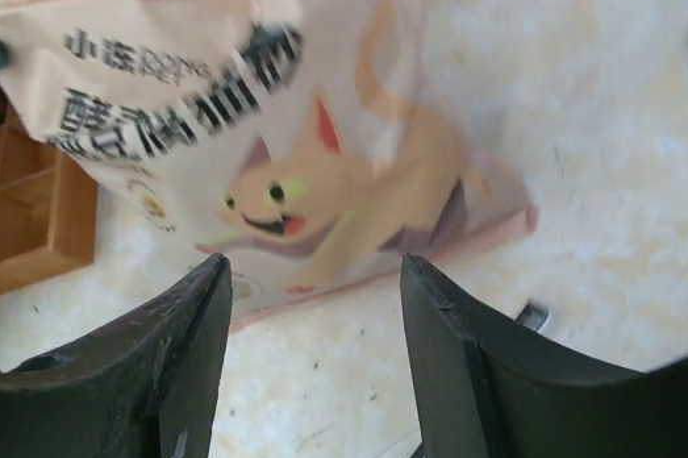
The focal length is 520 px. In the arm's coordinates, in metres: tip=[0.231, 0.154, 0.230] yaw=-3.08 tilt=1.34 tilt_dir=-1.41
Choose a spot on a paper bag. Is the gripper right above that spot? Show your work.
Paper bag: at (247, 104)
Where the gripper would land: (455, 363)
Gap right in the picture ≈ -0.050 m
Gap up in the picture ≈ 0.089 m
Picture right, in the arm's axes = (cos(yaw), sin(yaw)) = (cos(-3.08), sin(-3.08)) = (-0.998, -0.062)
Picture up, in the arm's axes = (-sin(yaw), cos(yaw)) = (0.062, -0.998)
Move = gap right · picture right + gap up · picture up = -0.050 · (-0.998, -0.062) + 0.089 · (0.062, -0.998) = (0.055, -0.086) m
Target = tip + move = (0.231, 0.154) + (0.055, -0.086) = (0.286, 0.068) m
Distance to move = √(0.055² + (-0.086)²) = 0.102 m
Lined up (within 0.02 m)? 0.102 ≥ 0.02, so no
